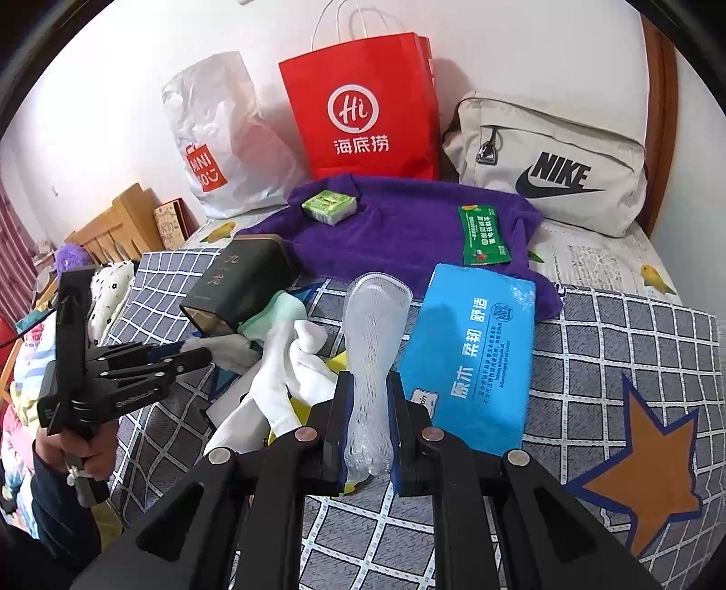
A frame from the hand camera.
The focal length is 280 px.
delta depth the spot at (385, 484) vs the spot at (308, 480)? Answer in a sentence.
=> I'd say 4.0 in.
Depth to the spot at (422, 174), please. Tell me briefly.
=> 16.3 in, roughly.
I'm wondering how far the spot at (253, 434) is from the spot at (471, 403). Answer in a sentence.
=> My estimate is 5.6 in.
